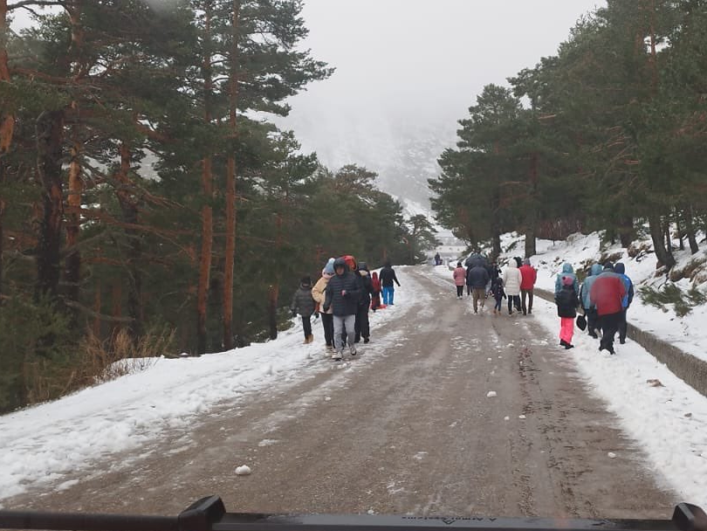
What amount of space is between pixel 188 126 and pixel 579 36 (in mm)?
26983

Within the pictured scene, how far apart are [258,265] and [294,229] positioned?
5.29m

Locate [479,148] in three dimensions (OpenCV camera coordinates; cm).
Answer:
(972, -888, 5290)

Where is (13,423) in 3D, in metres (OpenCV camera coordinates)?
(-3.82, 1.83, 8.82)

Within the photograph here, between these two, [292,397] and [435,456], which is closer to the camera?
[435,456]

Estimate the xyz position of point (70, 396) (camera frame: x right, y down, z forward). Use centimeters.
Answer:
(-395, 190, 1085)

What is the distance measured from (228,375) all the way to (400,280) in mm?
40309

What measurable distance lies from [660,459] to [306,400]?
5.13 m

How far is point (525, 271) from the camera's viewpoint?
2231 centimetres

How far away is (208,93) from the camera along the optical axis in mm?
26018

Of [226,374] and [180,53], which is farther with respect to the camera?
[180,53]

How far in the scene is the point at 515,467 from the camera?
19.4 ft

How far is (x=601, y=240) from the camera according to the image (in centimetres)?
3898

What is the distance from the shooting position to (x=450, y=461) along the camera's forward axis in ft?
20.4

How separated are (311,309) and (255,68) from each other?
51.1 ft

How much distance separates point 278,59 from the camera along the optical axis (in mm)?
29765

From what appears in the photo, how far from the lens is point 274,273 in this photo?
37.4m

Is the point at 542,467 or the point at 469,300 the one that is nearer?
the point at 542,467

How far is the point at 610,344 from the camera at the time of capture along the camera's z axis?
1298 cm

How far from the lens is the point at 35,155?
21260 millimetres

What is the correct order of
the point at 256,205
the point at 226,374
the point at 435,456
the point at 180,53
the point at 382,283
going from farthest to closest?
1. the point at 256,205
2. the point at 382,283
3. the point at 180,53
4. the point at 226,374
5. the point at 435,456

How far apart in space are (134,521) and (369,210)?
215 ft

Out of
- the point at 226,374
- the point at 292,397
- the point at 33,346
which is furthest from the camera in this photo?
the point at 33,346
